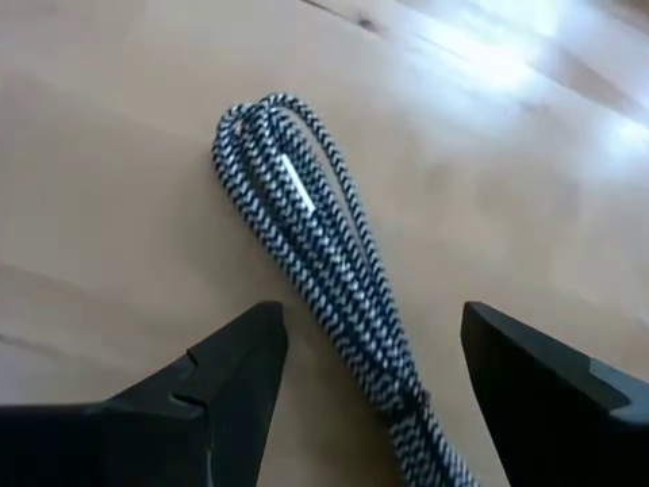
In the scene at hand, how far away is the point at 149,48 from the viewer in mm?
135

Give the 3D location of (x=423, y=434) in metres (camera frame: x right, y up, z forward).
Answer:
(0.024, -0.047, 0.105)

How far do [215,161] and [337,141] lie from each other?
0.132 feet

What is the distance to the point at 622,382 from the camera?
64mm

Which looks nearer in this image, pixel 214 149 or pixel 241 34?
pixel 214 149

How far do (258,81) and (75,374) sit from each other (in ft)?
0.32

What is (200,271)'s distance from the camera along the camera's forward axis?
118mm

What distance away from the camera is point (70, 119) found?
122mm

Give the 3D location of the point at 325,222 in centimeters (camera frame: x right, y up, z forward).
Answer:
(0.0, 0.5, 11.5)

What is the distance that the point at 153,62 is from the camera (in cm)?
13.4

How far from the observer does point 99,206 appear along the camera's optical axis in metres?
0.12

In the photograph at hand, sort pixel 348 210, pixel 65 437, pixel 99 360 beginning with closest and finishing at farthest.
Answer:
pixel 65 437
pixel 99 360
pixel 348 210

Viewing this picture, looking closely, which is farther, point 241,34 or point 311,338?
point 241,34

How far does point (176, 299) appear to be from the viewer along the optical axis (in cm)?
11.5

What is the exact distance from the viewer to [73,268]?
110 mm

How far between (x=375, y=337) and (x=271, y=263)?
36 mm

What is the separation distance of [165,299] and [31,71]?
0.244ft

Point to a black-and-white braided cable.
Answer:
(308, 246)
